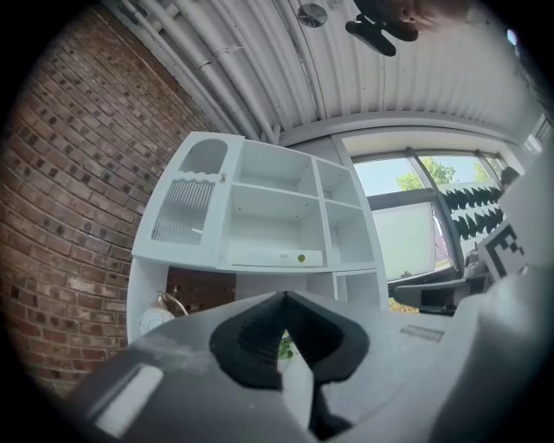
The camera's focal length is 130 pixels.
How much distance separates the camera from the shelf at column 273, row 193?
approx. 0.529 m

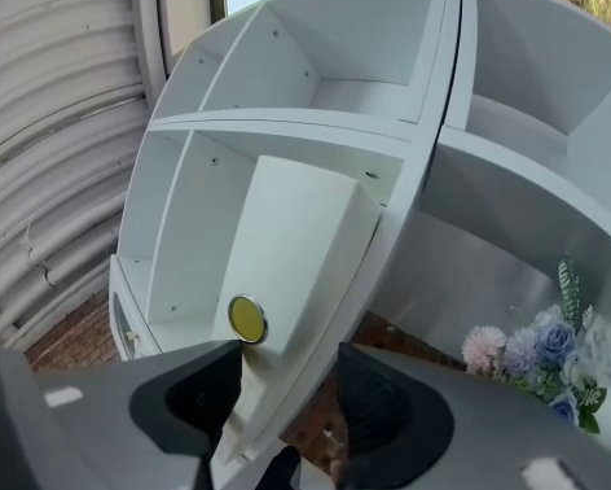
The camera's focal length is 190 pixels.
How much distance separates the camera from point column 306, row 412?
approx. 0.536 m

